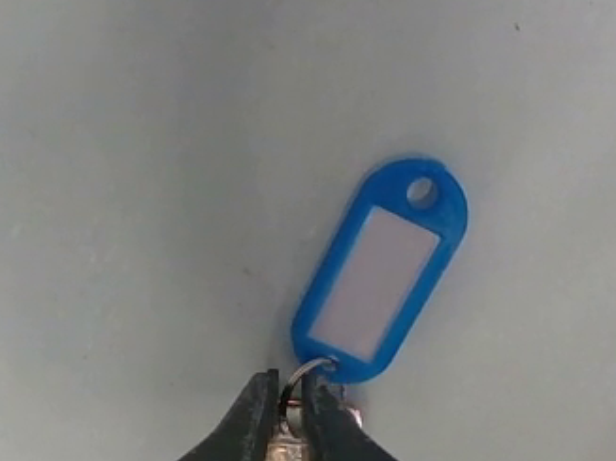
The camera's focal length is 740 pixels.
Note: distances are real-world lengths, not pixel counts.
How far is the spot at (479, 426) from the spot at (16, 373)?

3.9 in

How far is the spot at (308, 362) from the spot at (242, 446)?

2.1 in

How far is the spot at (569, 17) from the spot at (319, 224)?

2.3 in

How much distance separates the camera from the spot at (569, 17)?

5.5 in

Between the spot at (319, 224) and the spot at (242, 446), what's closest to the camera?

the spot at (242, 446)

